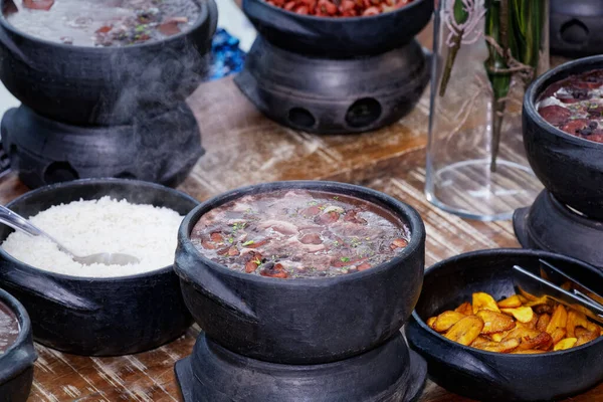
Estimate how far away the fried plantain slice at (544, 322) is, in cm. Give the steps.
Opposite edges: (545, 313), (540, 331)
Actual span ≈ 3.5 cm
Span in pixels = √((545 - 540)² + (331 - 313)²) = 19 px
Focal length ≈ 1500 px
Distance from the camera = focal length × actual span / span in pixels = 1500 × 3.5 / 19 = 276.3 cm
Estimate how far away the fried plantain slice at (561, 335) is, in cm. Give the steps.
Opposite edges: (552, 342), (576, 337)
Actual span ≈ 4.5 cm
Span in pixels = √((576 - 552)² + (342 - 337)²) = 25 px
Distance from the camera = focal length × actual span / span in pixels = 1500 × 4.5 / 25 = 270.0 cm
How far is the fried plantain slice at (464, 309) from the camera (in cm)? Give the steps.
Opposite edges: (454, 310), (472, 310)
Actual span ≈ 3.6 cm
Span in pixels = 472 - 454 = 18 px
Distance from the camera = focal length × actual span / span in pixels = 1500 × 3.6 / 18 = 300.0 cm
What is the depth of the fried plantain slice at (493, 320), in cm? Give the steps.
Opposite edges: (477, 313), (514, 325)
Actual span ≈ 7.4 cm
Span in pixels = √((514 - 477)² + (325 - 313)²) = 39 px
Distance from the camera = focal length × actual span / span in pixels = 1500 × 7.4 / 39 = 284.6 cm
